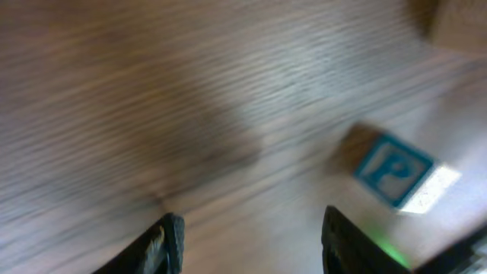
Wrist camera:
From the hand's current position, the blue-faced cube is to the right.
